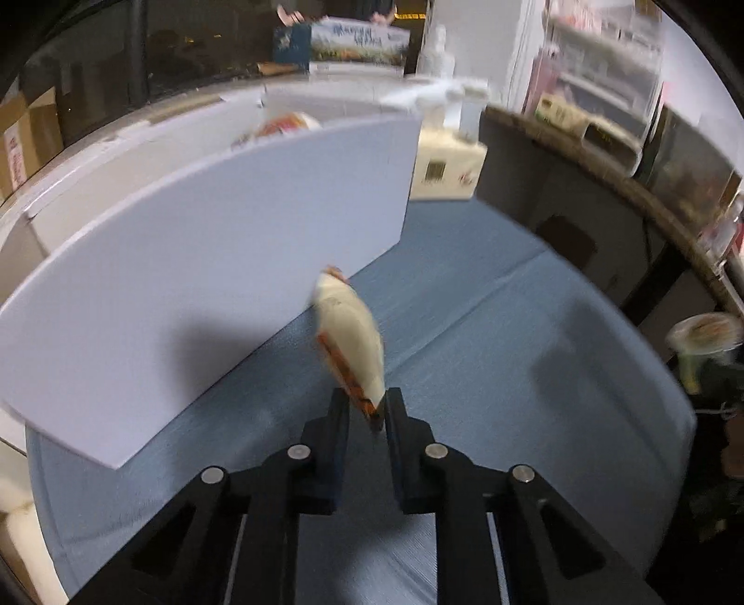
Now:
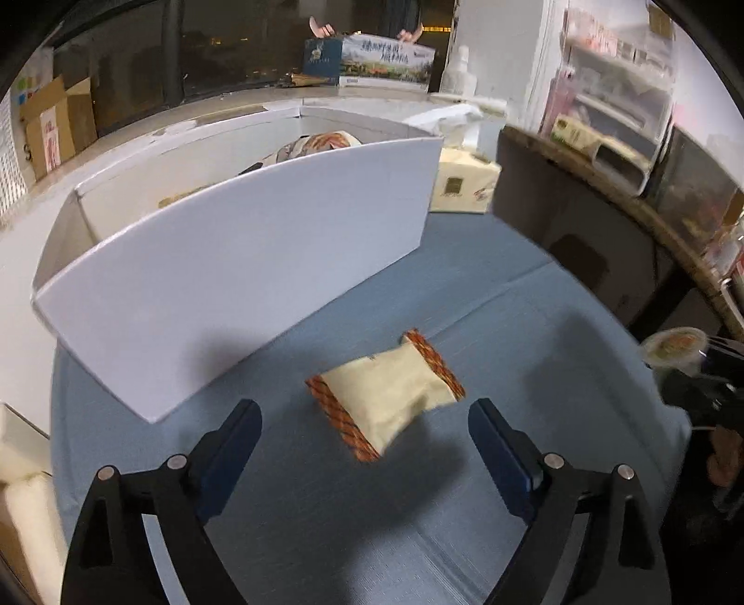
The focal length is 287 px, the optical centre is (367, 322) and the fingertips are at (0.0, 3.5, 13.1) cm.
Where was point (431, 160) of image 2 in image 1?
[408, 142]
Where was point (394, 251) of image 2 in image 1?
[372, 247]
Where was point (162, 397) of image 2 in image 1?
[125, 440]
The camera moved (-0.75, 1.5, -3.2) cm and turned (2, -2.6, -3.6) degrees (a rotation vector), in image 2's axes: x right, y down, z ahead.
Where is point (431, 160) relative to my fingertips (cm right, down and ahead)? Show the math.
In image 1: (408, 142)
Lens distortion: too large to triangulate
Depth by eye ≈ 20.2 cm
Right of the camera ≈ 5.3 cm
Down from the camera ≈ -13.1 cm
Offset = (right, down, depth) − fingertips = (5.3, -13.1, 20.2) − (0.0, 3.5, 13.1) = (5.3, -16.6, 7.1) cm
Between the fingers? no
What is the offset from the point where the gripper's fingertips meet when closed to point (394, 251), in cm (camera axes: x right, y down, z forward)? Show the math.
In image 1: (372, 247)
Lens distortion: small
With the camera's turn undone = (372, 247) rotated by (-2, 2.6, 3.6) degrees = (389, 258)
Shift in y = 258 − 251 = 7 px, too small to triangulate
Depth by eye ≈ 24.9 cm
Right of the camera ≈ 2.4 cm
Down from the camera ≈ -6.3 cm
Offset = (right, down, depth) − fingertips = (2.4, -6.3, 24.9) − (0.0, 3.5, 13.1) = (2.4, -9.8, 11.8) cm
Between the fingers? no
